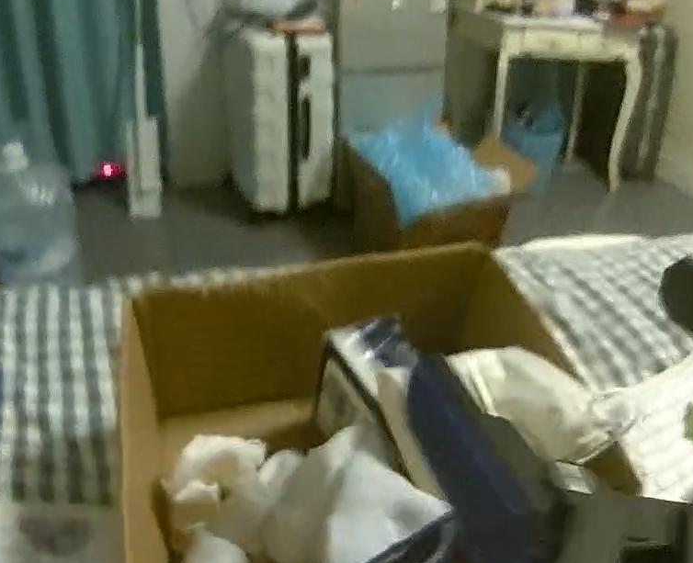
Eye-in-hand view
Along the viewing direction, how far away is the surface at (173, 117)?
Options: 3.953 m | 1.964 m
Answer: 1.964 m
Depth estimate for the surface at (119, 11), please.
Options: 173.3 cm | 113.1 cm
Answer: 173.3 cm
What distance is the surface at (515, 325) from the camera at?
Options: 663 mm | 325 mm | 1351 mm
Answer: 325 mm
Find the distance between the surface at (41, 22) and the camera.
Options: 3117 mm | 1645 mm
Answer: 1645 mm
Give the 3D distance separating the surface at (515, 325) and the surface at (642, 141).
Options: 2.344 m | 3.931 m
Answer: 2.344 m
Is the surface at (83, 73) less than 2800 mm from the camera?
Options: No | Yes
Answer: Yes
